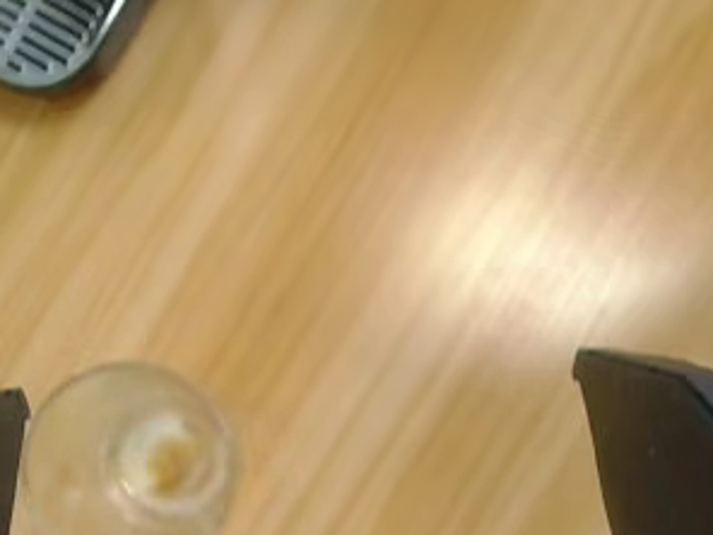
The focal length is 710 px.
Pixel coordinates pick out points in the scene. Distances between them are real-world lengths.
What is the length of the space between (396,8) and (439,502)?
220 mm

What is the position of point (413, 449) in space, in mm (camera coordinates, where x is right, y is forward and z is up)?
(25, 310, -79)

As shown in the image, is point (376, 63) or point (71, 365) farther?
point (376, 63)

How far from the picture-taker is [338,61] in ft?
1.135

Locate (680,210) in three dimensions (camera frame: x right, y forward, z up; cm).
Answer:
(14.3, 33.9, 2.3)

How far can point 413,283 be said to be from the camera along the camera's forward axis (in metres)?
0.326

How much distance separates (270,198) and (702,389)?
0.256m

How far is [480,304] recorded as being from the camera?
325mm

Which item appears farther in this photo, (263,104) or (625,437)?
(263,104)

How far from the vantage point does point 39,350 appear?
311 millimetres

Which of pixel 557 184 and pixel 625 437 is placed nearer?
pixel 625 437

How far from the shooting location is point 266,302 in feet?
1.053

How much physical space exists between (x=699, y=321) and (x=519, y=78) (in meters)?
0.134

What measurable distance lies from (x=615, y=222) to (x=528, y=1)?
0.106 m

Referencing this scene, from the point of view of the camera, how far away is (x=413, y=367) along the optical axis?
12.51 inches

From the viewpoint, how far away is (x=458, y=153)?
34.0 cm

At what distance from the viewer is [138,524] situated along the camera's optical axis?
0.296 meters
